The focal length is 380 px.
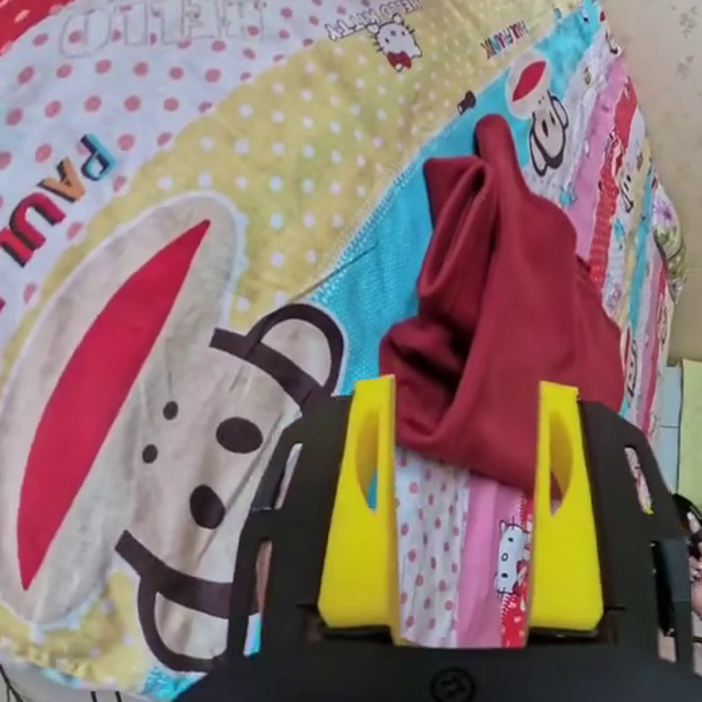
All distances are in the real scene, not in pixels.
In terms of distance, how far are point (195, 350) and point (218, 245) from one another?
0.052m

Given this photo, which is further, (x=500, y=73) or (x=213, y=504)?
(x=500, y=73)

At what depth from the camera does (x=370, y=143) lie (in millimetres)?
250

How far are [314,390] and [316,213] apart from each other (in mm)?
104

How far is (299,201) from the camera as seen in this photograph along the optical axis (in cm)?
21.7

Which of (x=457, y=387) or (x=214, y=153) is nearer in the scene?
(x=214, y=153)

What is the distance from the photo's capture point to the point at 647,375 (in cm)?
88.7

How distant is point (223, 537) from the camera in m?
0.178

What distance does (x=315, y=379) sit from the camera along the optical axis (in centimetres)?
22.4

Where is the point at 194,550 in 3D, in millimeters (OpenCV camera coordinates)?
(-81, 91, 165)

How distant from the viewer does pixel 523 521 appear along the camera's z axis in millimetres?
346

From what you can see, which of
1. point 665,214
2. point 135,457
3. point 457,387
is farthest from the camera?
point 665,214

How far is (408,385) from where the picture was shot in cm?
25.9

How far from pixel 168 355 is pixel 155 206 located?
0.069 m

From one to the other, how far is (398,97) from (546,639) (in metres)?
0.331

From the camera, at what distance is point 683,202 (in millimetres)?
1085

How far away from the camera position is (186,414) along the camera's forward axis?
0.564 feet

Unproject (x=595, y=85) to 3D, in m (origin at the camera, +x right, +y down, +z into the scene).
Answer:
(0.516, -0.666, 0.657)

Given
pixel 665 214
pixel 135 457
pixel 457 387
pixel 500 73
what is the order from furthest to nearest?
pixel 665 214
pixel 500 73
pixel 457 387
pixel 135 457

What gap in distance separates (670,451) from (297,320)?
7.513ft

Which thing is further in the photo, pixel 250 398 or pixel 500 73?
pixel 500 73

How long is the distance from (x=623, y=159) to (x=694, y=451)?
174.4 centimetres

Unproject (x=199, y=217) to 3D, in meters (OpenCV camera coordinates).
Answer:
(-0.077, -0.065, 0.181)
